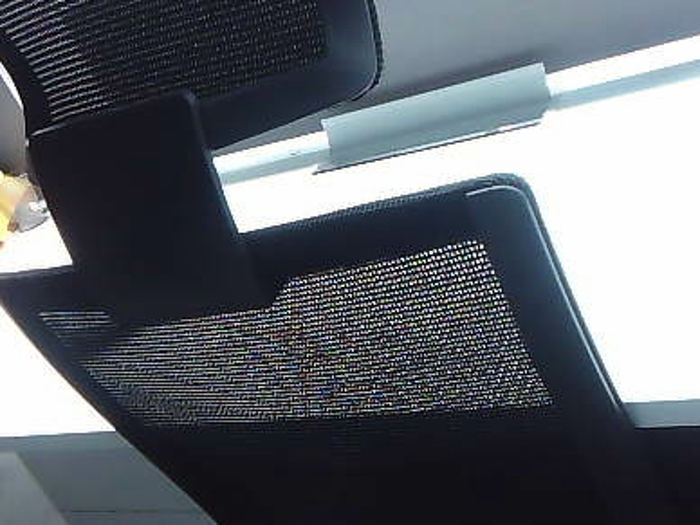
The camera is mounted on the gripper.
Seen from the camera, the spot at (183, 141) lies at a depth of 462 millimeters.
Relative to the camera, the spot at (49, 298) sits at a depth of 613 millimeters.
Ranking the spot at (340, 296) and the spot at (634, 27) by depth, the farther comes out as the spot at (634, 27).
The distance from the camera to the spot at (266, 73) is 486 millimeters.
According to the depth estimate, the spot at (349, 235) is 477 millimeters from the camera.
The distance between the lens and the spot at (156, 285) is 518 millimeters.
